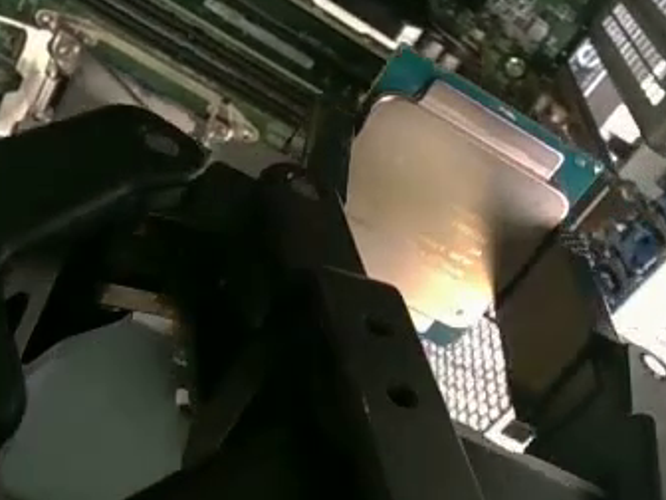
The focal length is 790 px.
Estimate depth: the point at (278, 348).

Approximately 0.091 metres

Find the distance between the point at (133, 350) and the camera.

Approximately 0.406 metres

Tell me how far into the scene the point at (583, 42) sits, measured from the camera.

Approximately 0.315 metres

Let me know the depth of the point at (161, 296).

Approximately 0.107 metres

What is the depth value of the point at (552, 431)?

Approximately 0.118 metres

